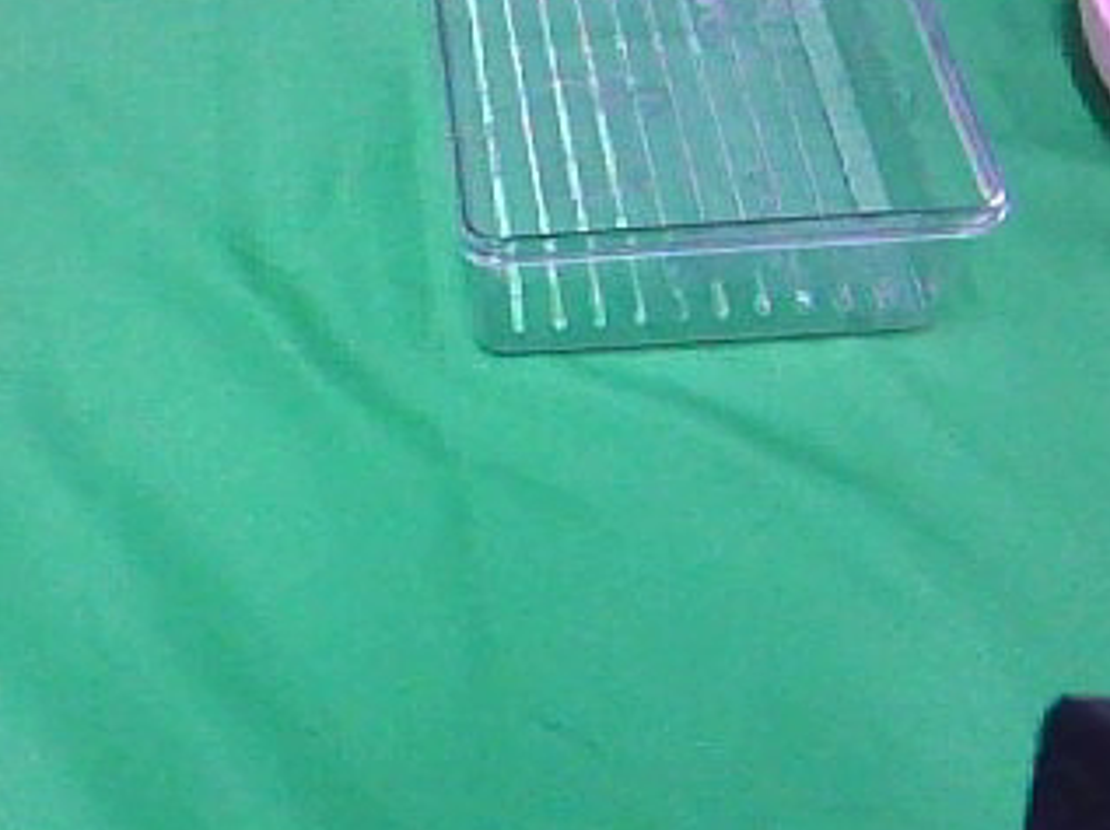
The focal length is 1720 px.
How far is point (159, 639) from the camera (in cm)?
40.4
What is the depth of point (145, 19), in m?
0.549
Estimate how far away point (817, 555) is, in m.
0.413
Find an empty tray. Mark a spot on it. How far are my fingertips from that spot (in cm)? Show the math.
Where the fingertips would meet: at (324, 829), depth ≈ 12.1 cm
Empty tray: at (702, 54), depth ≈ 52.8 cm
Ahead = object depth − fingertip depth = 52.8 − 12.1 = 40.7 cm
Right of the fingertips ≈ 11.5 cm
Down from the fingertips ≈ -13.0 cm
Straight-line distance = √(ahead² + right² + down²) = √(40.7² + 11.5² + (-13.0)²) = 44.2 cm
